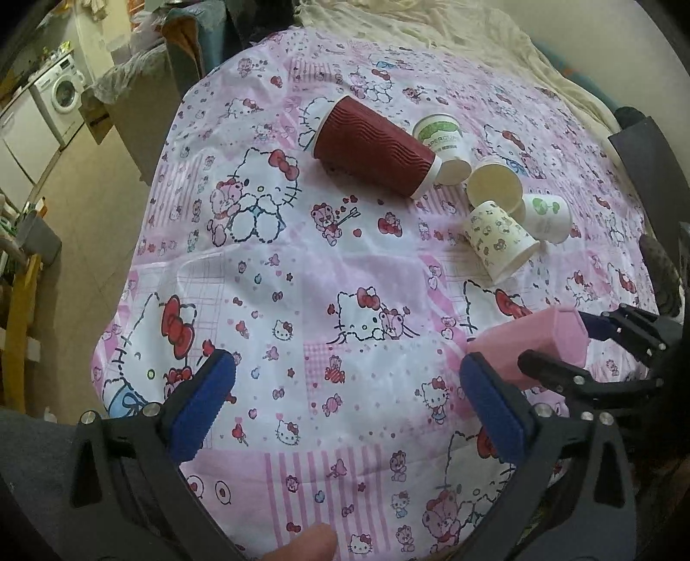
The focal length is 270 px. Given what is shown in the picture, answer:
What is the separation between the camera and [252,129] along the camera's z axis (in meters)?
0.295

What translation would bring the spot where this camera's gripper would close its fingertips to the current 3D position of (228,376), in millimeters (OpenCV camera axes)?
(-51, 8, -30)

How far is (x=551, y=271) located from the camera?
0.946 feet

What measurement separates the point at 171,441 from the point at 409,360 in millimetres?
187

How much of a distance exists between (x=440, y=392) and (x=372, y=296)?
0.105 m

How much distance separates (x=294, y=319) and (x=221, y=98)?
1.209 feet

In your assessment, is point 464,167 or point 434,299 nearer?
point 434,299

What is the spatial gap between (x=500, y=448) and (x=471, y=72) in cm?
87.5

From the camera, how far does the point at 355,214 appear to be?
0.277 meters

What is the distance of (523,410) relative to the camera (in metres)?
0.062

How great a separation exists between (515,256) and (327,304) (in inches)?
7.15

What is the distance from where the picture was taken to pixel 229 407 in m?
0.157

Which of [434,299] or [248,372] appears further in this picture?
[434,299]

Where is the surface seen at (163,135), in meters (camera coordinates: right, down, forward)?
(-0.537, -0.415, 0.558)

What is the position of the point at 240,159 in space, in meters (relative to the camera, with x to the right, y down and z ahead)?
(-0.126, -0.139, 0.276)

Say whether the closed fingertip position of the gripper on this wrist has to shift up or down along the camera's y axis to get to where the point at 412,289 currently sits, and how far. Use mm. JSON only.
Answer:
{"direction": "up", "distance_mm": 22}

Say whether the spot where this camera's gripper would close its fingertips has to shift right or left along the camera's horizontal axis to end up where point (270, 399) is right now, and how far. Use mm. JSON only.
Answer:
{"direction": "left", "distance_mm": 55}

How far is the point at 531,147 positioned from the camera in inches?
15.62

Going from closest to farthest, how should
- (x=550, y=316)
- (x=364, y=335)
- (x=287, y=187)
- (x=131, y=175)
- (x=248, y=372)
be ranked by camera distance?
1. (x=550, y=316)
2. (x=248, y=372)
3. (x=364, y=335)
4. (x=287, y=187)
5. (x=131, y=175)

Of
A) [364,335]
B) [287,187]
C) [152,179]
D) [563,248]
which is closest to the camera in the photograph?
[364,335]

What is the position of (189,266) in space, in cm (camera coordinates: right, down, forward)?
(-14.8, -1.0, 21.8)

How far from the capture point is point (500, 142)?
0.391 m

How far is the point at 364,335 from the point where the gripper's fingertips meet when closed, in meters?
0.090

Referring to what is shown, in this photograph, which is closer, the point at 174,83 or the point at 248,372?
the point at 248,372

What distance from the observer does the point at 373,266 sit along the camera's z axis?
0.832ft

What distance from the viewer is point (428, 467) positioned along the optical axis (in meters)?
0.164

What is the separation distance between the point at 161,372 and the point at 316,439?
0.443ft
